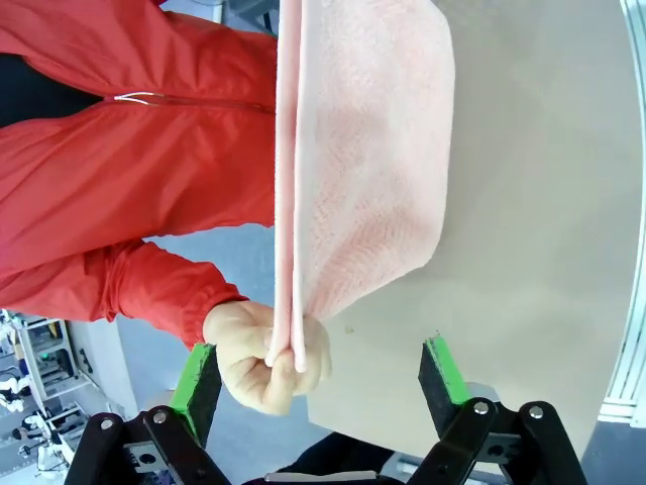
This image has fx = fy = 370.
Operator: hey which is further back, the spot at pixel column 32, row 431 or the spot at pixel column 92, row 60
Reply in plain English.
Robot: Depth comparison of the spot at pixel column 32, row 431 and the spot at pixel column 92, row 60: the farther is the spot at pixel column 32, row 431.
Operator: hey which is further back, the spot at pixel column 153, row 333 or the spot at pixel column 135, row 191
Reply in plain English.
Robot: Depth comparison of the spot at pixel column 153, row 333 and the spot at pixel column 135, row 191: the farther is the spot at pixel column 153, row 333.
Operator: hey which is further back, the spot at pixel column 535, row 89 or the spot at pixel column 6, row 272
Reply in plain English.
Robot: Depth comparison of the spot at pixel column 535, row 89 and the spot at pixel column 6, row 272: the farther is the spot at pixel column 535, row 89.
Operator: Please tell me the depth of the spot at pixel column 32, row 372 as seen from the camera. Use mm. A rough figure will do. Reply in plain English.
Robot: The spot at pixel column 32, row 372 has a depth from the camera of 3220mm.
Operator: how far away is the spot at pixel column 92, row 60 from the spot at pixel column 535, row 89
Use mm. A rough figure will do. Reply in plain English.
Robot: The estimated distance from the spot at pixel column 92, row 60 to the spot at pixel column 535, row 89 is 610mm.
